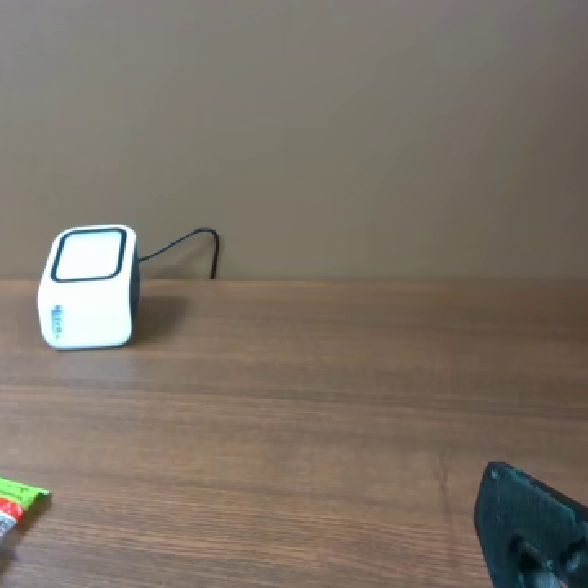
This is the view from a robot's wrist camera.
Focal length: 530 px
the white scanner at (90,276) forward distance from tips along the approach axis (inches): 15.7
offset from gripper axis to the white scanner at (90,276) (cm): 13.0 to the left, then 12.8 down
